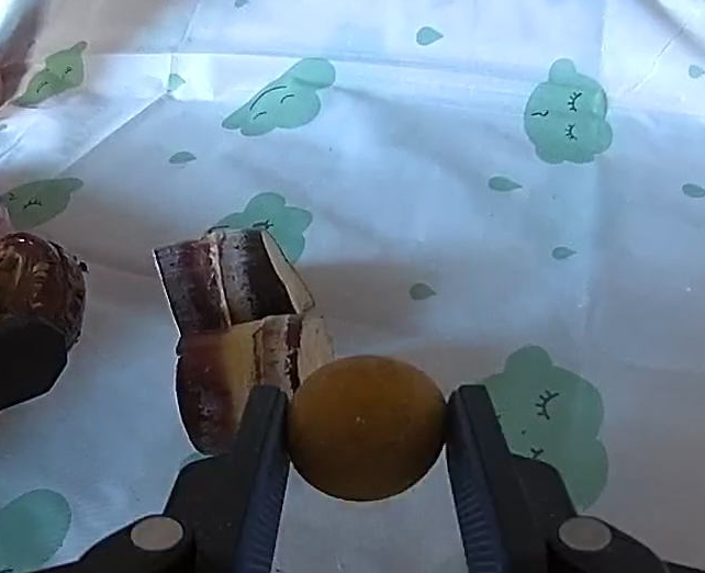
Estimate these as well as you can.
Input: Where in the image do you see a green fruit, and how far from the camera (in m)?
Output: I can't find the green fruit in this picture.
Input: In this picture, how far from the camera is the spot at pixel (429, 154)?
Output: Around 0.30 m
